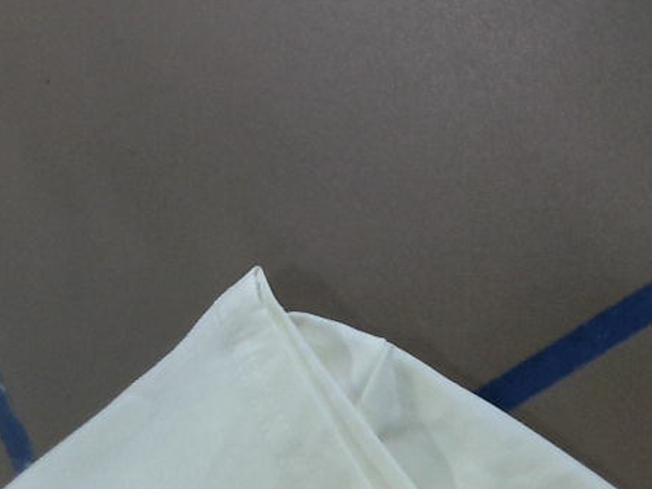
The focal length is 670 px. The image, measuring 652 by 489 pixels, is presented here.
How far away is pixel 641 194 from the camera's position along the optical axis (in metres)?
0.201

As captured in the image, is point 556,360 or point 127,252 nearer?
point 556,360

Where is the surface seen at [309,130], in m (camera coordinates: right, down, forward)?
(-0.006, -0.040, 0.232)

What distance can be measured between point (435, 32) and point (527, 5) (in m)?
0.031

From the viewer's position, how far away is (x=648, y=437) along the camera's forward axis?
192 mm

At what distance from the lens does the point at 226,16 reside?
0.811ft

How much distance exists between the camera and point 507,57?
217mm

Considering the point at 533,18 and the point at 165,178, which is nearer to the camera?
the point at 533,18

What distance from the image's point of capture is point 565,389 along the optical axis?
0.655 feet

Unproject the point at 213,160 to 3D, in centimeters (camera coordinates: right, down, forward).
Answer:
(-4.0, -3.0, 24.1)

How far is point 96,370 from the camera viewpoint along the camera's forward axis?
0.241m

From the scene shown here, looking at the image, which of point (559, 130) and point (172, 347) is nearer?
point (559, 130)

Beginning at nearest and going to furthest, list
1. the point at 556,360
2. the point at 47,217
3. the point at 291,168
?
the point at 556,360 < the point at 291,168 < the point at 47,217

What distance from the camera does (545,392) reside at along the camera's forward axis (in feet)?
0.659

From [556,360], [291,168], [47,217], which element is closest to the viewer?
[556,360]

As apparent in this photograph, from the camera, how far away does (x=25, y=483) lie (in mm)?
241

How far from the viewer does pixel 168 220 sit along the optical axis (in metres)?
0.242

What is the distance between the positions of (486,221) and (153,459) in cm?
14.0

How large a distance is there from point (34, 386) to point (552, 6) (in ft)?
0.732

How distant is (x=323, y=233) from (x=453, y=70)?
70 millimetres

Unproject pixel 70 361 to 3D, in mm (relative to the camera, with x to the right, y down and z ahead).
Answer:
(-92, 42, 245)

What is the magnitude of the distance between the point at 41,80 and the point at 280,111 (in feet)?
0.336

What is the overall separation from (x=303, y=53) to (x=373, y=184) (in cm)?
5.5
